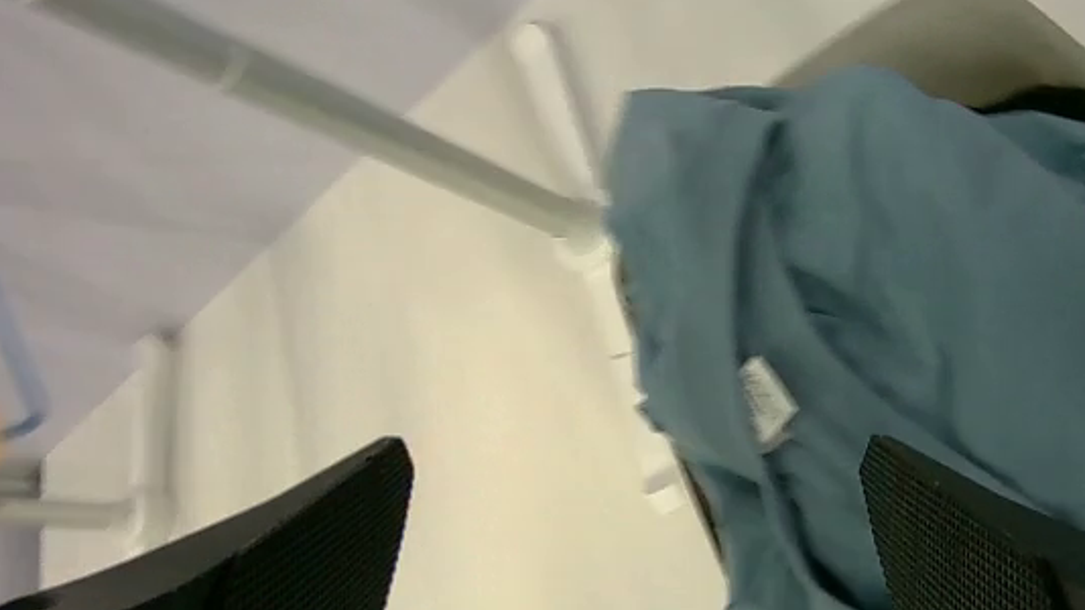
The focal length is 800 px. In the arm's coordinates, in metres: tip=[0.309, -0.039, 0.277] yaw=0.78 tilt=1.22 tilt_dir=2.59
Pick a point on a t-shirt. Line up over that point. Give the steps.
T-shirt: pixel (955, 314)
Where the gripper would land: (829, 491)
Offset right in the image: about 0.037 m
Offset up in the image: about 0.055 m
Image right, in the arm's axes = (cos(yaw), sin(yaw)) = (cos(0.78), sin(0.78)) = (0.711, 0.703)
Image up, in the arm's axes = (-sin(yaw), cos(yaw)) = (-0.703, 0.711)
Move = offset right * image right + offset up * image up = 0.037 * (0.711, 0.703) + 0.055 * (-0.703, 0.711) = (-0.012, 0.065) m
Goal = tip + move = (0.309, -0.039) + (-0.012, 0.065) = (0.297, 0.026) m
Distance to move = sqrt((-0.012)^2 + 0.065^2) = 0.066 m
Lined up before the move (within 0.02 m)? 0.066 >= 0.02, so no
